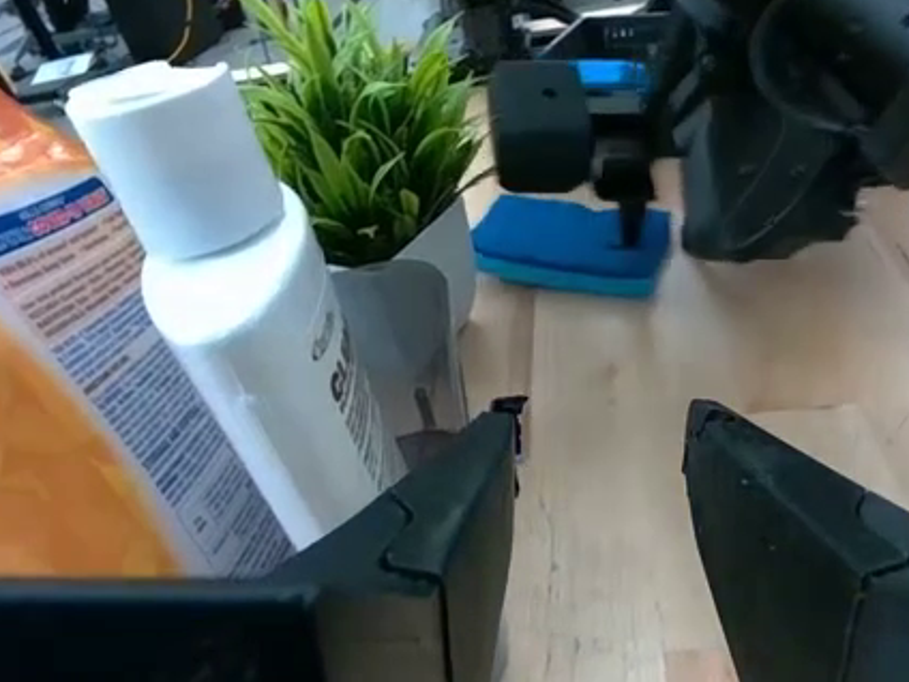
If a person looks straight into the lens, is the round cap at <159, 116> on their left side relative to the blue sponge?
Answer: No
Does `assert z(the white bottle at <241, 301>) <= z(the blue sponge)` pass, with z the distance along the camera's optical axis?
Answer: Yes
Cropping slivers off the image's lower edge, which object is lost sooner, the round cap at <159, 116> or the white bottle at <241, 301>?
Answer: The white bottle
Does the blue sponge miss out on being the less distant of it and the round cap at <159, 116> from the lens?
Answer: Yes
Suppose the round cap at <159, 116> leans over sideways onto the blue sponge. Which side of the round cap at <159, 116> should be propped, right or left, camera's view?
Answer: Right
